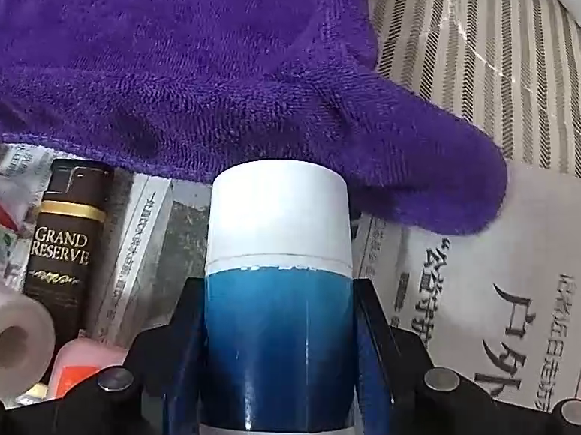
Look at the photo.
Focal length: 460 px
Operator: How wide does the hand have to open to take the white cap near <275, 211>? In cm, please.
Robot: 3.3 cm.
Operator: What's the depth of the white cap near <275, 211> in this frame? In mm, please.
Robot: 101 mm.
